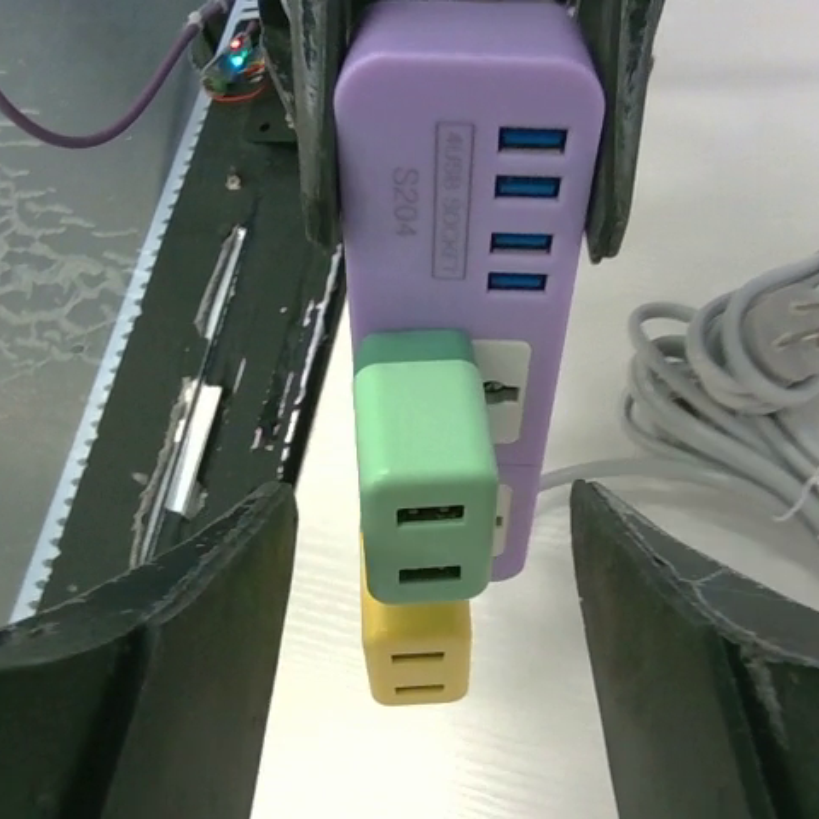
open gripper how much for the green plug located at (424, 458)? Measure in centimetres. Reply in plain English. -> Edge to edge, the green plug located at (424, 458) spans 2.6 cm.
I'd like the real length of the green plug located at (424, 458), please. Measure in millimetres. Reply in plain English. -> The overall length of the green plug located at (424, 458) works out to 59 mm.
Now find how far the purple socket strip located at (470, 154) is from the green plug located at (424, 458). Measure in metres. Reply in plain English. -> The green plug located at (424, 458) and the purple socket strip located at (470, 154) sit about 0.058 m from each other.
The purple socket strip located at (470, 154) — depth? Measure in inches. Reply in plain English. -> The estimated depth of the purple socket strip located at (470, 154) from the camera is 5.4 in.
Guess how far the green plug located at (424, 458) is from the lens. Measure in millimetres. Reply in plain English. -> Seen from the camera, the green plug located at (424, 458) lies at a depth of 138 mm.
